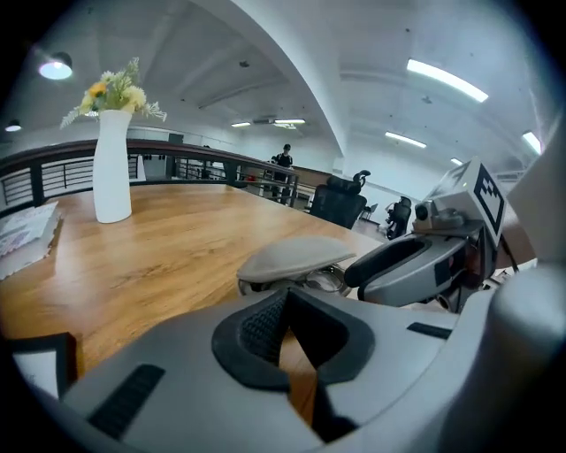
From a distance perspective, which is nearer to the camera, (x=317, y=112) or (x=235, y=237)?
(x=235, y=237)

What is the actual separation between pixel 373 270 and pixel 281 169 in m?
1.713

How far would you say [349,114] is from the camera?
331.8 centimetres

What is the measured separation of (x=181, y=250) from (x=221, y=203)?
306 millimetres

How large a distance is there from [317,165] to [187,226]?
5.779 meters

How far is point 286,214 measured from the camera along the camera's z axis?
21.32 inches

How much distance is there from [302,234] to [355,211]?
3.391 ft

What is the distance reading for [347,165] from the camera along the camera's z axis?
485.1 centimetres

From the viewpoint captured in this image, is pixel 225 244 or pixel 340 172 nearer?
pixel 225 244

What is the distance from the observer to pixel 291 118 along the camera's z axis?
4.350 meters

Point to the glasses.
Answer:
(329, 282)

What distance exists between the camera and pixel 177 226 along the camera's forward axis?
0.253 meters

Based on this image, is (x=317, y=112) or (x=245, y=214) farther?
(x=317, y=112)

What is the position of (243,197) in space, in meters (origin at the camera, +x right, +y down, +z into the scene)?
(-0.200, -0.133, 0.649)

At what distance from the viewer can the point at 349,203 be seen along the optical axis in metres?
1.225

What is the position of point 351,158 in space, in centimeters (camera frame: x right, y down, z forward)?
(271.9, -261.2, 469.1)

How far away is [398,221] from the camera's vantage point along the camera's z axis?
81.23 inches

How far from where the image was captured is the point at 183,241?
8.55 inches
